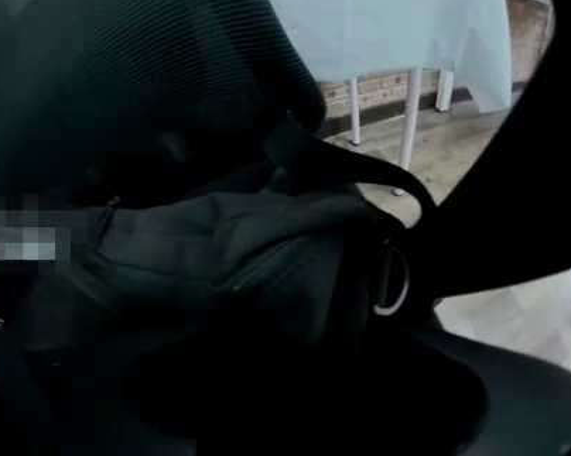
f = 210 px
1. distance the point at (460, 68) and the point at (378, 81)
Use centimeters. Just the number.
70.0
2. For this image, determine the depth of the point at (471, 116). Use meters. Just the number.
0.823
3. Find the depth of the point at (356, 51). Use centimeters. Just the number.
25.1
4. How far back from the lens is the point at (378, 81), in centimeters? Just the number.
82.7
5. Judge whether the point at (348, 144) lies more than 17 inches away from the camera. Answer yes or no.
yes
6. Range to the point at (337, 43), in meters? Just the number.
0.238
